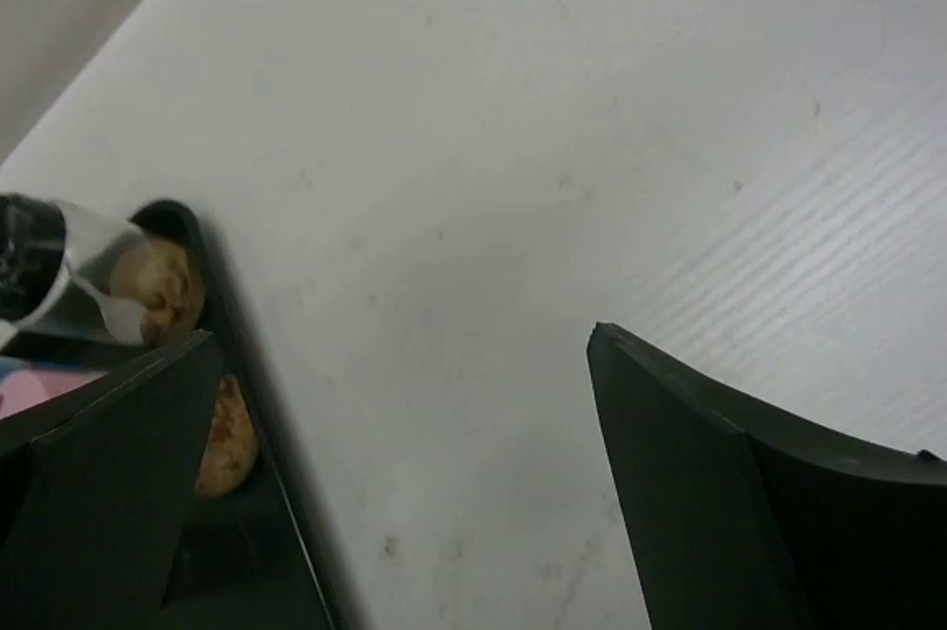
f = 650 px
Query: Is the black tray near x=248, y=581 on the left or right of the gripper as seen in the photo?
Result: left
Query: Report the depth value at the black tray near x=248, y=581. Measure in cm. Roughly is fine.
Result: 30
